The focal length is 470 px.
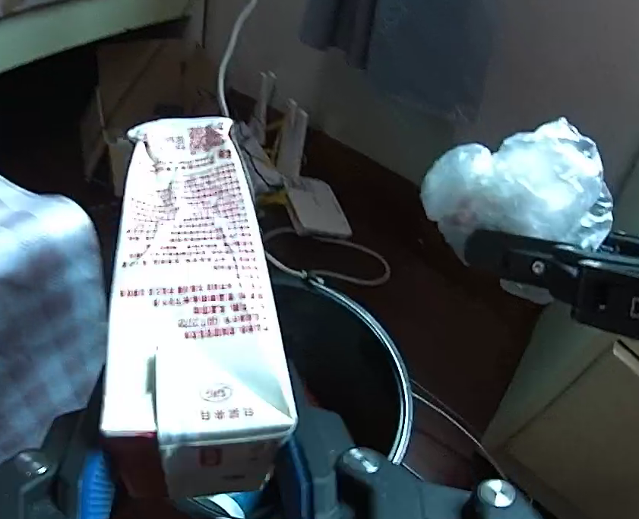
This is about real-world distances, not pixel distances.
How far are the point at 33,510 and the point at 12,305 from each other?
0.13 meters

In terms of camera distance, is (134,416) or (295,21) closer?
(134,416)

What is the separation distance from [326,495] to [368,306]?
691 millimetres

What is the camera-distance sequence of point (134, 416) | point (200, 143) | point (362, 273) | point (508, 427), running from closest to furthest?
point (134, 416) → point (200, 143) → point (508, 427) → point (362, 273)

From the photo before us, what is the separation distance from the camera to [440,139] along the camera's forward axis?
82.2 cm

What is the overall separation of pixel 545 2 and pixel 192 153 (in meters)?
0.69

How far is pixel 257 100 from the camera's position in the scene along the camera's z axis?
101.3 cm

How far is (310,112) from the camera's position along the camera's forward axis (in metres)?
0.95

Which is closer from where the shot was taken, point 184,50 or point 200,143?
point 200,143

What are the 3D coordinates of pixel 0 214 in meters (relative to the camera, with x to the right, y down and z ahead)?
(-0.135, -0.020, 0.165)

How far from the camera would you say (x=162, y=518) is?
0.46m

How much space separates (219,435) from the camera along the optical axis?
78mm

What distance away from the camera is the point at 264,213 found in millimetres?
832

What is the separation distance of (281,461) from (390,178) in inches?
34.00

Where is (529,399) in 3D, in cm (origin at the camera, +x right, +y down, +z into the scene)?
(28.8, 17.8, 55.5)

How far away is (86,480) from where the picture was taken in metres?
0.07

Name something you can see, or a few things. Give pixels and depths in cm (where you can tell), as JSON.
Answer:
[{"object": "bag", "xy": [520, 188], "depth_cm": 17.1}, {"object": "black trash bin", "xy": [368, 370], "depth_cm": 42.5}, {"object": "cream cabinet", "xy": [589, 416]}]

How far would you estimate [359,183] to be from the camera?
0.94m
